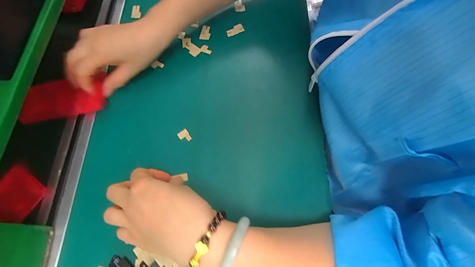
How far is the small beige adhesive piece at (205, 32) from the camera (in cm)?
39.1
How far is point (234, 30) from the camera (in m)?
0.387
